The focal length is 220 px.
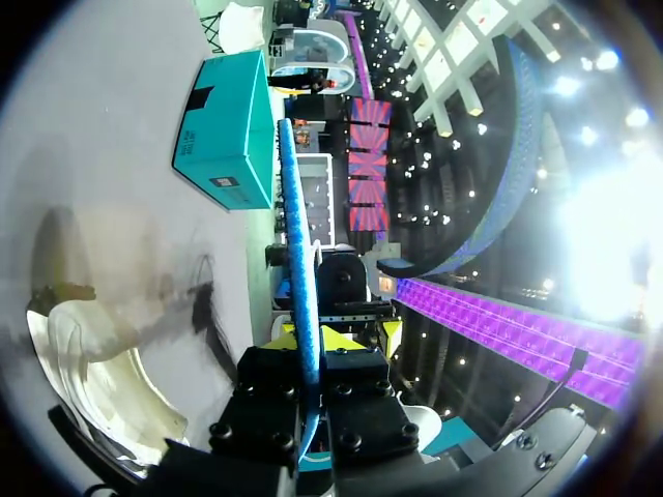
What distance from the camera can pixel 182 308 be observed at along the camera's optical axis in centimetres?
34.1

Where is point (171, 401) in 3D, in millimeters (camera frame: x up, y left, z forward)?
(-251, 250, 225)

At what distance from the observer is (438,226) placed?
5297mm

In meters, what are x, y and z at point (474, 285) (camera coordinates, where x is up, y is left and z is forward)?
(-0.872, -3.524, 4.203)

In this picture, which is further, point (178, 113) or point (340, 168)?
point (340, 168)

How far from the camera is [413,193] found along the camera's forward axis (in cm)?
618.6

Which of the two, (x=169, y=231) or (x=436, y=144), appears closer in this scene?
(x=169, y=231)

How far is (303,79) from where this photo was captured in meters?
3.622

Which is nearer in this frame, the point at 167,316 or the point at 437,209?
the point at 167,316

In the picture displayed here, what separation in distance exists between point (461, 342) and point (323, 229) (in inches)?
197.01

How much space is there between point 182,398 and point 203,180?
425 mm

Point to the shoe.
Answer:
(98, 378)

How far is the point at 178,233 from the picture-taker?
1.129 feet

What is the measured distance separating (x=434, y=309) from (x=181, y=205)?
576.0 cm

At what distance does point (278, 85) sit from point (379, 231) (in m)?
5.095

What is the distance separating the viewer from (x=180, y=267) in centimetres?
34.8

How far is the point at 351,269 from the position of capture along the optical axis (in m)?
0.283

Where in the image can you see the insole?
(295, 228)

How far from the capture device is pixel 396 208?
6.732m
